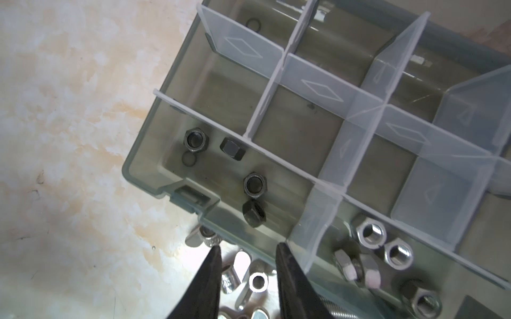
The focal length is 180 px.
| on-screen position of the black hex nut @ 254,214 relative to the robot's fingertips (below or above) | Above. |
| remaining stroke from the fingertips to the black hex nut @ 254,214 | 2.2 inches. |
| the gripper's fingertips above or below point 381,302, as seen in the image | Above. |
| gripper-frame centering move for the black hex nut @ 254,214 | Right by 0.1 inches, then down by 0.9 inches. |
